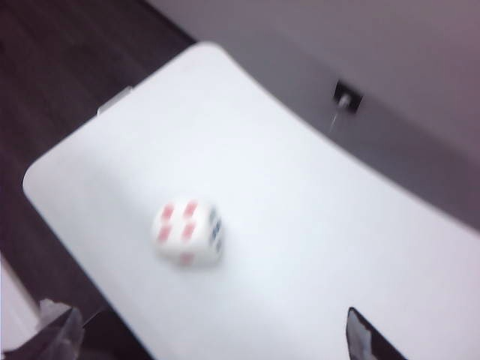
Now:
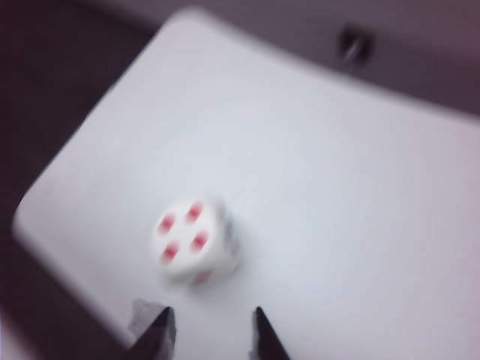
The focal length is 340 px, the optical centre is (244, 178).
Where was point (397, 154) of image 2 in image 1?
[360, 217]
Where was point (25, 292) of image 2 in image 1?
out of view
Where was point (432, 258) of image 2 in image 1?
[365, 306]
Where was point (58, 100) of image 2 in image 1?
[59, 58]
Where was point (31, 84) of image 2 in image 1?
[35, 33]
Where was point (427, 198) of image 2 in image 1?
[373, 258]
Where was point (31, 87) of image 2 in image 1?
[34, 36]
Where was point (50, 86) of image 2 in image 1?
[54, 41]
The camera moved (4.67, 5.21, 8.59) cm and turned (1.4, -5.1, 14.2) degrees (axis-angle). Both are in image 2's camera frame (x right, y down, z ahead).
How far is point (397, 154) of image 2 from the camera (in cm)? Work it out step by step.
Same point in image 1: (360, 217)
Lens distortion: small
Corrected for the turn = (360, 217) rotated by (-1.4, 5.1, -14.2) degrees = (402, 192)
Disparity in y = 192 - 154 = 38 px
Pixels from centre = 192 - 178 = 14 px
Depth = (focal length * move down - pixels from centre * move ahead) / disparity = (340 * 5.21 - 14 * 8.59) / 38 = (1771.4 - 120.26) / 38 = 1651.14 / 38 = 43.5 cm
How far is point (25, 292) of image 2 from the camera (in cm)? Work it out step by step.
Same point in image 1: out of view, so can't triangulate
Depth: about 127.3 cm
